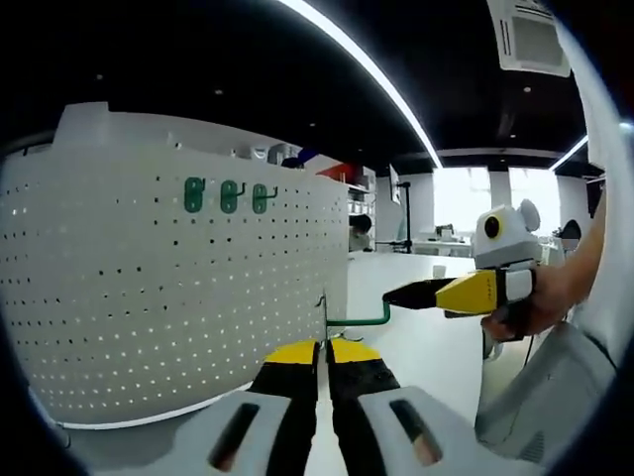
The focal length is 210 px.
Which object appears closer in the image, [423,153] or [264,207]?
[264,207]

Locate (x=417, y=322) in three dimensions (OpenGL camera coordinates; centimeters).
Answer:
(28.2, -23.2, -52.7)

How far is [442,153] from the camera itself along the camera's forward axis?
423.4cm

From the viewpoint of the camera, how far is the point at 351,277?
43.48 inches

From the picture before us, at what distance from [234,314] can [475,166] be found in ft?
21.315

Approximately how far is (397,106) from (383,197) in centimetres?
343.2

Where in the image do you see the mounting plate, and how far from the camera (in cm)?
(149, 297), 18.0 cm

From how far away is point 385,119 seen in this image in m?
3.157

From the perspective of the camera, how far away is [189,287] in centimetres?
22.3

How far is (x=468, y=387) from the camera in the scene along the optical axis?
0.232 metres

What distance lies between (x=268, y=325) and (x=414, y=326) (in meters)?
0.404

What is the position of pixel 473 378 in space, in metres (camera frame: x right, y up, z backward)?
(0.288, -0.255, -0.249)

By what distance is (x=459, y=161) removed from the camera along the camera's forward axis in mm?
4540

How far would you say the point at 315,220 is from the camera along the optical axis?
15.80 inches

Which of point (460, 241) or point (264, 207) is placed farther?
point (460, 241)

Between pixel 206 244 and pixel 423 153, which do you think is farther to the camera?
pixel 423 153

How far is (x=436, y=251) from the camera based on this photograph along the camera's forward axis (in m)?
3.560

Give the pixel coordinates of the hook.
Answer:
[360,319]

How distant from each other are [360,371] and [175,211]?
24.8cm
